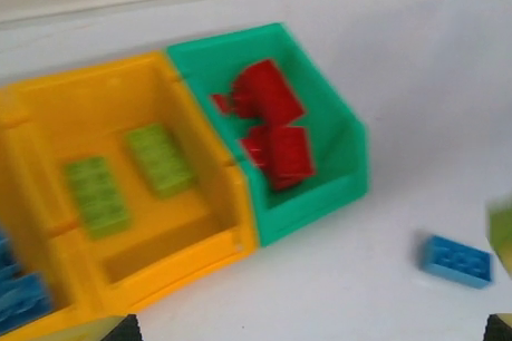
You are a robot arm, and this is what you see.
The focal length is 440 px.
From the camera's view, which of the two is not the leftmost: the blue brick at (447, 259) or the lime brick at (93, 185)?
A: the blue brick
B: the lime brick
A
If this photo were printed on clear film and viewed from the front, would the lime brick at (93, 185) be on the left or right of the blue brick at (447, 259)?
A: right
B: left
B
